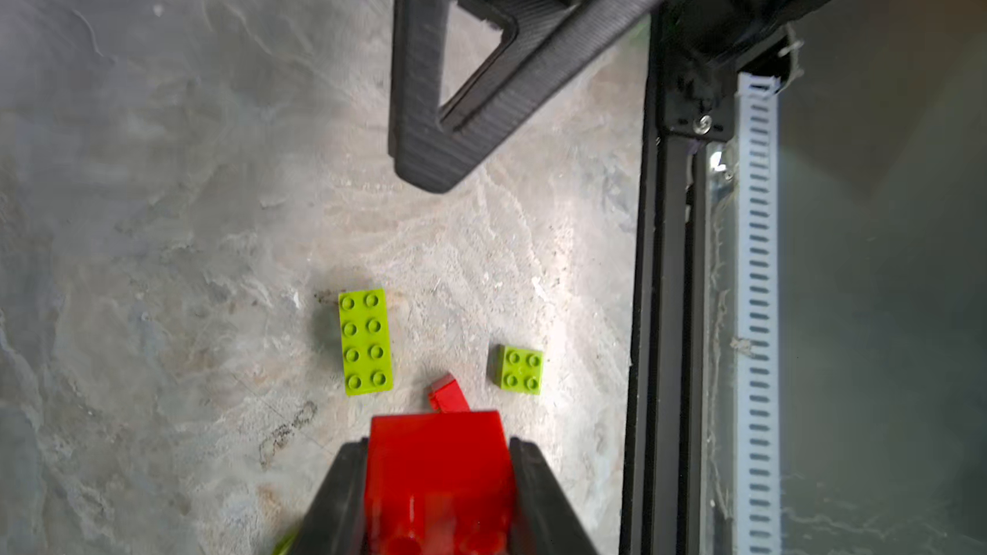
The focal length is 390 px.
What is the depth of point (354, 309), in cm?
29.0
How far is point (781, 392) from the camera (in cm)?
33.9
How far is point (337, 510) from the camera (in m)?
0.071
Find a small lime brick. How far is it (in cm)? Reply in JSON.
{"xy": [363, 313], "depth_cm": 29.0}
